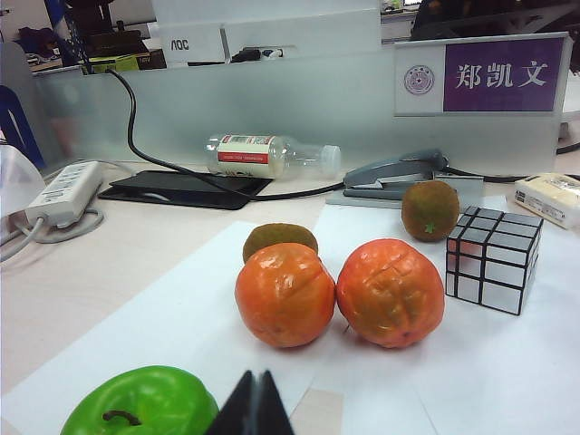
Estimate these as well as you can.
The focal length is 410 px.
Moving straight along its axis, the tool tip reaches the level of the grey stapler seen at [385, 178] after 0.396 metres.
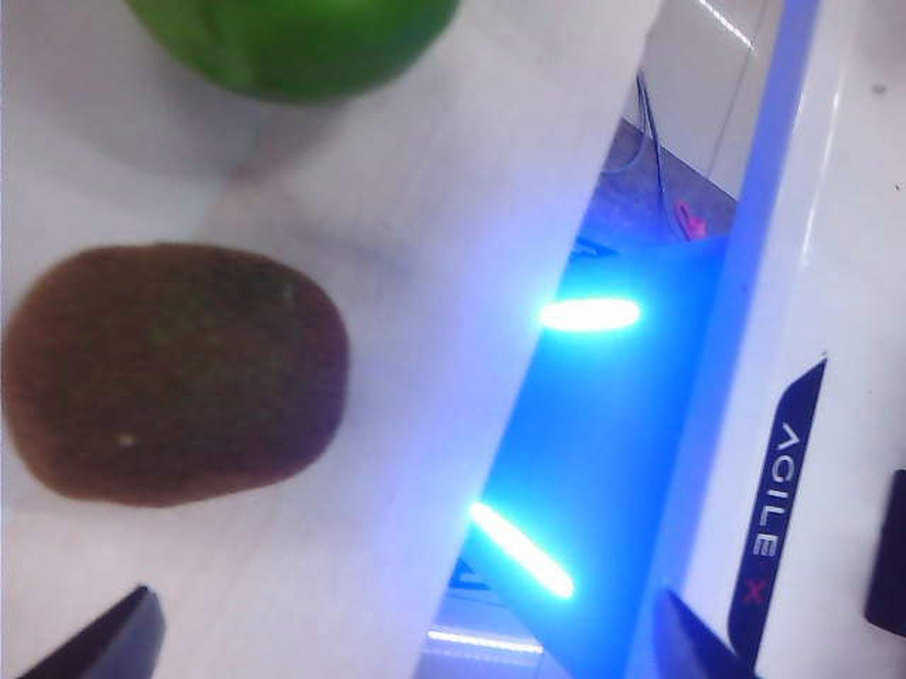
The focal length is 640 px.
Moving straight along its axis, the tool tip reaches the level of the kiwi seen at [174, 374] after 0.044 metres.
